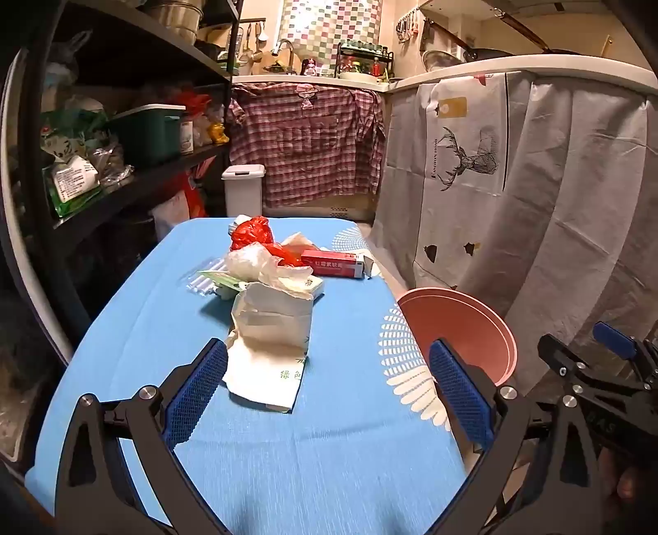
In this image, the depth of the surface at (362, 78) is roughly 110.7 cm.
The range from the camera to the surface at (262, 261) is 32.5 cm.
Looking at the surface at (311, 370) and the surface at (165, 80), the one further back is the surface at (165, 80).
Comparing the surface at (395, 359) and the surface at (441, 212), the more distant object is the surface at (441, 212).
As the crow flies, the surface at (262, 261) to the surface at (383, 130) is 115.1 cm.
